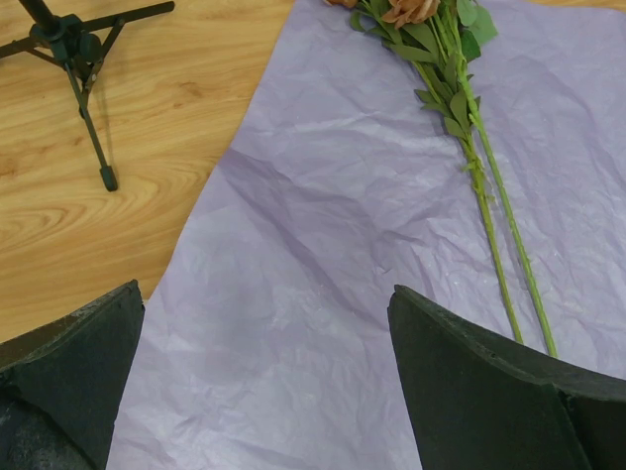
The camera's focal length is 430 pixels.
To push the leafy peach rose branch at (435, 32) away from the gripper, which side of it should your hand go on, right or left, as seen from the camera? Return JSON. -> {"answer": "left"}
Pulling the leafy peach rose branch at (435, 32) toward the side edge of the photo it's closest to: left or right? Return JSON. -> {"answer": "right"}
